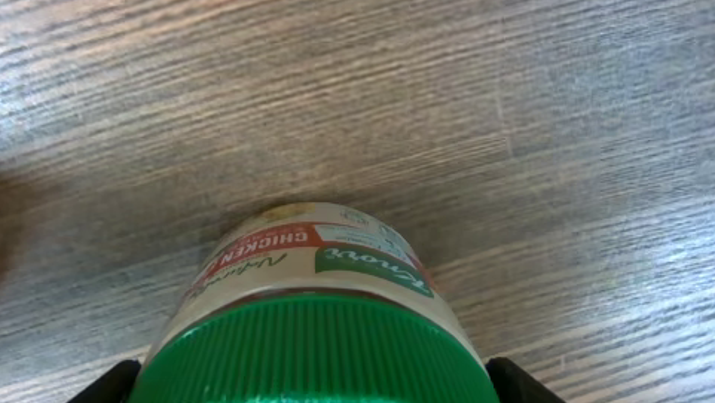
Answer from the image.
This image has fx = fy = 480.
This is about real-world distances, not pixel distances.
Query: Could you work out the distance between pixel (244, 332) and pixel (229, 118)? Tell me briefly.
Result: Approximately 0.075m.
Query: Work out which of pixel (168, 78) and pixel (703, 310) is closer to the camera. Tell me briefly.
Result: Going with pixel (168, 78).
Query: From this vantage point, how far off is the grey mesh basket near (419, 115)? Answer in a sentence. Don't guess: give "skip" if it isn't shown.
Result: skip
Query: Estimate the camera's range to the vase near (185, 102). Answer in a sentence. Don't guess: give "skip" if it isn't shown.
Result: skip
